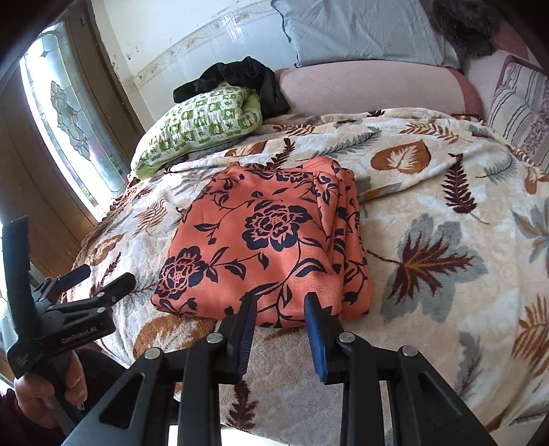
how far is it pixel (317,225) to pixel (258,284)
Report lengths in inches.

3.4

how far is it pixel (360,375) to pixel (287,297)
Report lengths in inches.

4.7

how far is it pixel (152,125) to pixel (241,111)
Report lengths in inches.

37.6

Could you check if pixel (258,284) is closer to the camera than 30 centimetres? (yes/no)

Yes

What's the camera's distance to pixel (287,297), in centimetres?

17.6

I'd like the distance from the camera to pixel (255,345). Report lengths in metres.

0.195

